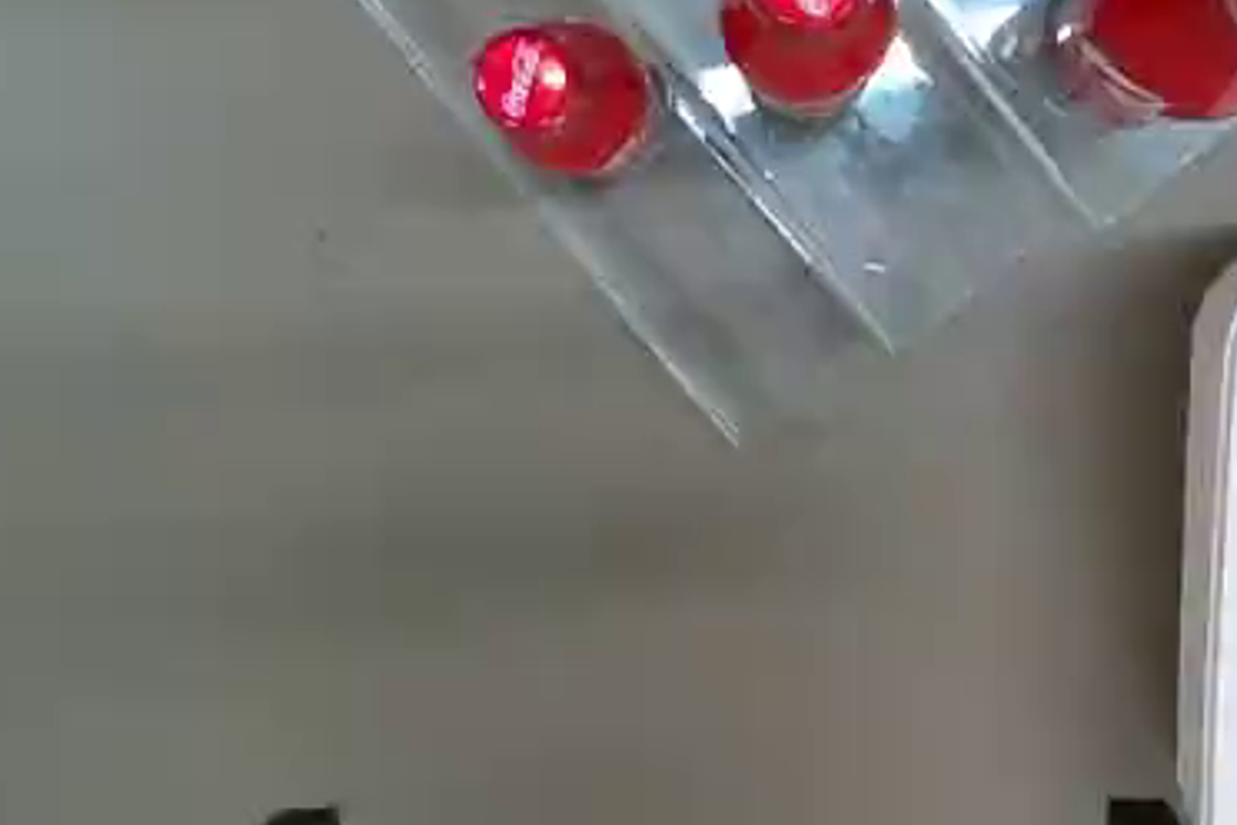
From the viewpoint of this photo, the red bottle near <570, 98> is 354 millimeters away.
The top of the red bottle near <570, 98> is 208 millimeters above the table.
